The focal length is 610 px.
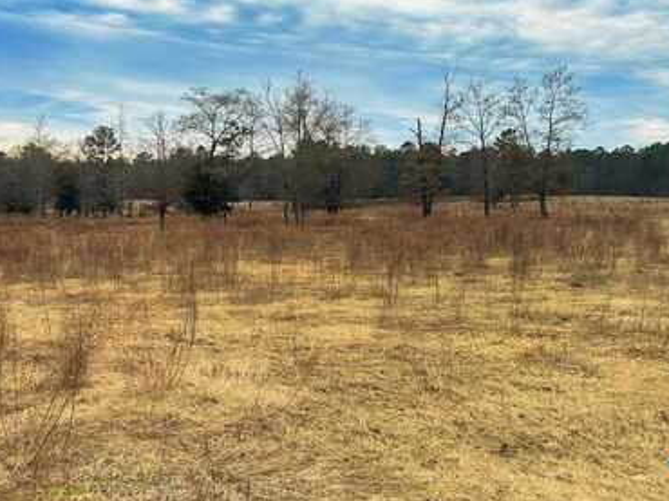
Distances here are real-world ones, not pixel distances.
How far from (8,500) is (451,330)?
5.31 m

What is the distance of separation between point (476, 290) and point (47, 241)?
11.4 metres

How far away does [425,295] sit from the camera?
9.69 meters

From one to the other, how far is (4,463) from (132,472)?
2.48 ft

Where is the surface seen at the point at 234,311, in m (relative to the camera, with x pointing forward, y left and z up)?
(8.34, 1.40, -0.85)

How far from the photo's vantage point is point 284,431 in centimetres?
411

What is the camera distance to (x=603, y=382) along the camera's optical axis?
5447 millimetres

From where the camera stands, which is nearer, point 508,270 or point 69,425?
point 69,425

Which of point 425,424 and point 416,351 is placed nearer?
point 425,424

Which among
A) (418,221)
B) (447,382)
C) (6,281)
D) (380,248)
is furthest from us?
(418,221)

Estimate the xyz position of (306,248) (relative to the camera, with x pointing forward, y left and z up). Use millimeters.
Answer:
(15986, 776, 60)

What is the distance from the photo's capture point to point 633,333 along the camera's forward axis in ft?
23.6

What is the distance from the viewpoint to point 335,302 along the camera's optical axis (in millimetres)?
9084

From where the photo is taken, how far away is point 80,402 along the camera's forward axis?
447cm

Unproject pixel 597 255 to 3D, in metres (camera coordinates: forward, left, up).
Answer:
(13.31, -5.31, -0.08)

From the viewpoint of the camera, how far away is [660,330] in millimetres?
7311

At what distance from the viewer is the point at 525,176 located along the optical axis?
39663mm

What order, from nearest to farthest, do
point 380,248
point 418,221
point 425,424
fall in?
point 425,424
point 380,248
point 418,221

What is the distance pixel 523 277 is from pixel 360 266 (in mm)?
3227

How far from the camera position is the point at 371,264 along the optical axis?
12.8m

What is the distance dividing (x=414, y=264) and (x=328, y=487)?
9569 millimetres

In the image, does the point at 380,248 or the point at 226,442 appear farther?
the point at 380,248

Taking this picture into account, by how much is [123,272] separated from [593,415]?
9531 mm
